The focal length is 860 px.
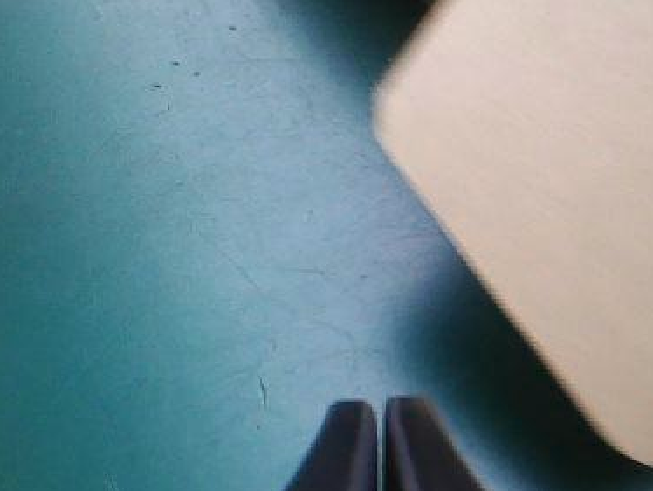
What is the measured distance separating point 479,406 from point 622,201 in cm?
10.7

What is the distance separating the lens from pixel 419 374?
0.964 ft

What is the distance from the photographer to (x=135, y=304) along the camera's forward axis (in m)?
0.31

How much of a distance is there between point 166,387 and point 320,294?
0.06m

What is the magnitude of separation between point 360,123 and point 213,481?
148 mm

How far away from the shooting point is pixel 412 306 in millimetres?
306

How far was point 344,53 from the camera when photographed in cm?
36.1

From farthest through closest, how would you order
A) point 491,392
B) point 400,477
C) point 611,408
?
point 491,392 → point 611,408 → point 400,477

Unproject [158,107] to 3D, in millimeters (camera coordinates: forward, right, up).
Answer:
(351, -67, 56)

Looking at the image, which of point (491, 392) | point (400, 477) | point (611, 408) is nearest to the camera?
point (400, 477)

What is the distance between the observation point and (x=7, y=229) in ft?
1.07

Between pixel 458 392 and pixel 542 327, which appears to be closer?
pixel 542 327

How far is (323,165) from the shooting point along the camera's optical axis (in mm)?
335

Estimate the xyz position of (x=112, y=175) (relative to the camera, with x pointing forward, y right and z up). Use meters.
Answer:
(0.337, -0.082, 0.027)

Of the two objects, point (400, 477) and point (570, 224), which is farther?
point (570, 224)

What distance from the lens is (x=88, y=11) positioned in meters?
0.38

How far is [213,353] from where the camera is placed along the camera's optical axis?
0.983ft

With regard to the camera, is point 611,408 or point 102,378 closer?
point 611,408

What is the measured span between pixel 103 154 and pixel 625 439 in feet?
0.74

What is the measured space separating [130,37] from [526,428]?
22.6cm

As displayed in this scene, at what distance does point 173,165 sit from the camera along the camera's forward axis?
33.8 centimetres

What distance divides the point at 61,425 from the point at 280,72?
162 mm

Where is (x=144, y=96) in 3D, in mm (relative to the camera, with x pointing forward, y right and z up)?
(354, -73, 60)
